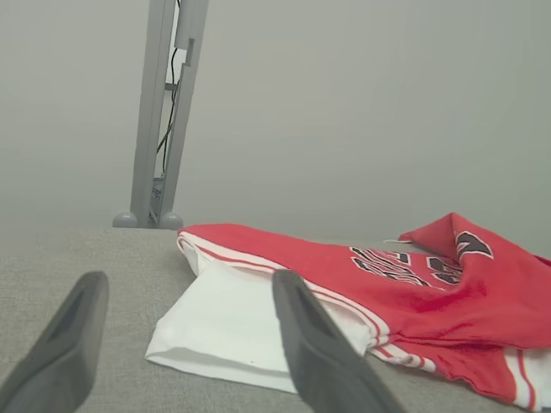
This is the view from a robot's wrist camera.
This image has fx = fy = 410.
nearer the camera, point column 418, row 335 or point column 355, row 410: Point column 355, row 410.
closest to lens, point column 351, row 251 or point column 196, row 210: Point column 351, row 251.
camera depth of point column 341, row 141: 695 mm.
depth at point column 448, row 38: 665 mm.
